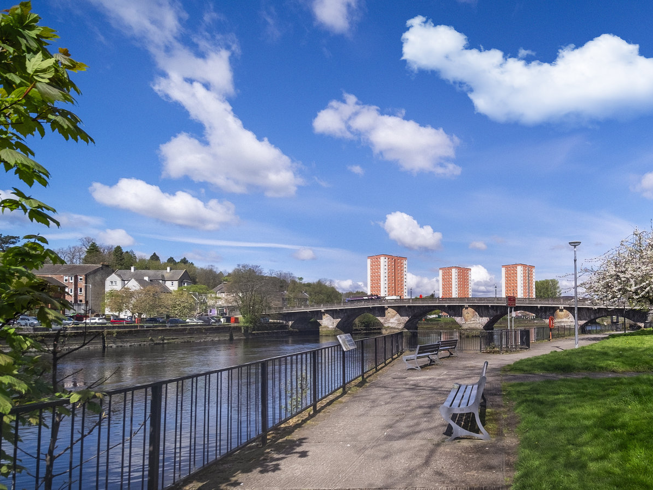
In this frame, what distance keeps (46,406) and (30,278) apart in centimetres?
85

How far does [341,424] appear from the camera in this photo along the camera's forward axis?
7.37 m

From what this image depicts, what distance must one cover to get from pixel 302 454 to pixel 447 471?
1.84 m

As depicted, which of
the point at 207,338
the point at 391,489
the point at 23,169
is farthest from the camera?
the point at 207,338

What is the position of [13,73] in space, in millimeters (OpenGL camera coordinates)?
(-1812, 1002, -2994)

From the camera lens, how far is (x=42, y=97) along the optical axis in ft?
9.33

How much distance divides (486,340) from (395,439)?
46.3 feet

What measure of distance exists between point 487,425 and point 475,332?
171ft

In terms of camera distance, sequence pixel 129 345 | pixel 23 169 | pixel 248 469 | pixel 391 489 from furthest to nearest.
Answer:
pixel 129 345 > pixel 248 469 > pixel 391 489 > pixel 23 169

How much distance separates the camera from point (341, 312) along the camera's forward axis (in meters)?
77.4

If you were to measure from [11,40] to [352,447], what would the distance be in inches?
212

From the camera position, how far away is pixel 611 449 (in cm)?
494

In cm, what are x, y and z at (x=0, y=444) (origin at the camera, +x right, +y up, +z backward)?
(-207, -127, -328)

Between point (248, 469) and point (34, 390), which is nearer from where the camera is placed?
point (34, 390)

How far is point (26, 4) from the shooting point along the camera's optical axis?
300 centimetres

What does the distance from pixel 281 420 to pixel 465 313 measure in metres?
59.6

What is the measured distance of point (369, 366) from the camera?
1303 cm

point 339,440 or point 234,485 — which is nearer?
point 234,485

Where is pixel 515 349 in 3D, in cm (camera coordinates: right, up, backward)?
(767, -425, -1911)

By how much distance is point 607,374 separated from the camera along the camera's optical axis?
34.7ft

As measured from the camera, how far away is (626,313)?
45945mm

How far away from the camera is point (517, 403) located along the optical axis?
7.90 m

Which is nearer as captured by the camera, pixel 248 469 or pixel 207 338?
pixel 248 469
